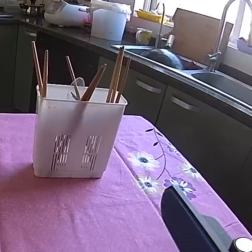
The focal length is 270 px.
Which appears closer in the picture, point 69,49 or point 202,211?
point 202,211

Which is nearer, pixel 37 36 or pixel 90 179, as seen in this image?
pixel 90 179

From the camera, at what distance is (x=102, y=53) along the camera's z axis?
1237 mm

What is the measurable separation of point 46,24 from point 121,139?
1.28 metres

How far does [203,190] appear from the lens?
1.806ft

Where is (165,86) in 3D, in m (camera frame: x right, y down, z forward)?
(0.161, -0.153, 1.041)

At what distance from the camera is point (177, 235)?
10.2cm

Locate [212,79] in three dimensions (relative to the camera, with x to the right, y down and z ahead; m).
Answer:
(0.445, -0.221, 1.290)

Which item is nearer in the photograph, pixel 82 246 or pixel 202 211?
pixel 82 246

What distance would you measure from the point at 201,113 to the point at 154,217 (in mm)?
591

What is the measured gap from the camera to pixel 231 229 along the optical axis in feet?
1.51

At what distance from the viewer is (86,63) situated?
1332mm

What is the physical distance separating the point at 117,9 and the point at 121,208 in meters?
1.23

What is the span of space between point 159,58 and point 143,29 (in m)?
0.37

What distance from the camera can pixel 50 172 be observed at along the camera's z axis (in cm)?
45.5

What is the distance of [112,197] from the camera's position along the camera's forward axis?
0.47 metres

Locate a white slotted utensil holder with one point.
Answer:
[78,134]

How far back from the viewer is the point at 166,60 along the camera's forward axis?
1272 millimetres

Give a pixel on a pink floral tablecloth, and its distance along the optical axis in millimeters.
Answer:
(10,222), 347 millimeters
